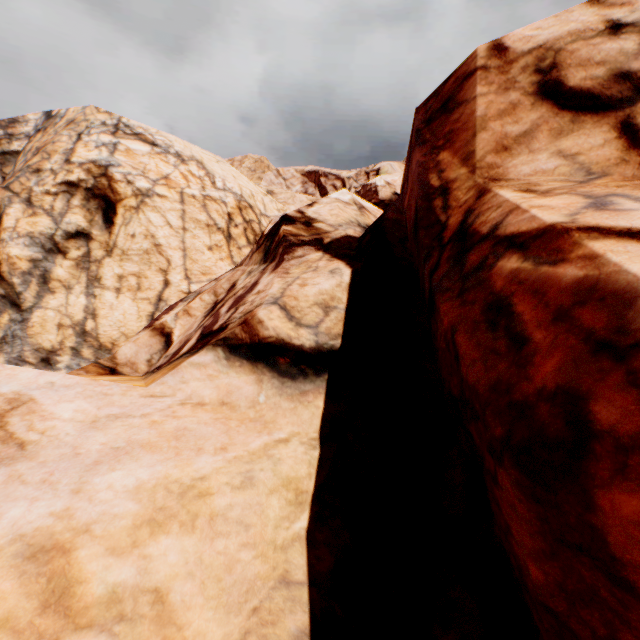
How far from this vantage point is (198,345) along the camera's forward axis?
448cm

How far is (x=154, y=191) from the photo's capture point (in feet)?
43.2

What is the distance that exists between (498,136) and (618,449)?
3.37 metres

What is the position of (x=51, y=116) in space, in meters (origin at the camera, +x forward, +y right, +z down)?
(15.42, -12.94, -9.81)

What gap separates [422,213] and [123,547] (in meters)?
4.17

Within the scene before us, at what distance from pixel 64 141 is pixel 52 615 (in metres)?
16.9

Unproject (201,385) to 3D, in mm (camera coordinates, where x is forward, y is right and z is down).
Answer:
(3791, -1404, 776)

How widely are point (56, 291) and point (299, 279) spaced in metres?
11.6

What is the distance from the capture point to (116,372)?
5.94 m

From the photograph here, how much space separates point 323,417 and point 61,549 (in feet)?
7.85

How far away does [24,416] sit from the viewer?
2.97 meters

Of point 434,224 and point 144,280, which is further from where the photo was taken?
point 144,280

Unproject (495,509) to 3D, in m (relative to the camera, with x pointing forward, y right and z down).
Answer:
(2.15, 1.18, 1.27)

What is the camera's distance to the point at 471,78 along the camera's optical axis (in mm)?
3865

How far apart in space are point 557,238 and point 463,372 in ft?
3.55

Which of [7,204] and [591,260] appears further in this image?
[7,204]

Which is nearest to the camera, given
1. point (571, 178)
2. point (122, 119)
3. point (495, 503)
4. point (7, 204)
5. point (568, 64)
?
point (495, 503)

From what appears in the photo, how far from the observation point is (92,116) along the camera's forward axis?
14055 millimetres

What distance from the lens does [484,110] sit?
143 inches

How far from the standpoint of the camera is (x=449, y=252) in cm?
311

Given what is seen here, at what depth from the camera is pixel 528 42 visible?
11.9 ft

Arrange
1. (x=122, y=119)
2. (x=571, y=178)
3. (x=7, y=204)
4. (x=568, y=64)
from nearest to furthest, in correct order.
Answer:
(x=571, y=178) < (x=568, y=64) < (x=7, y=204) < (x=122, y=119)
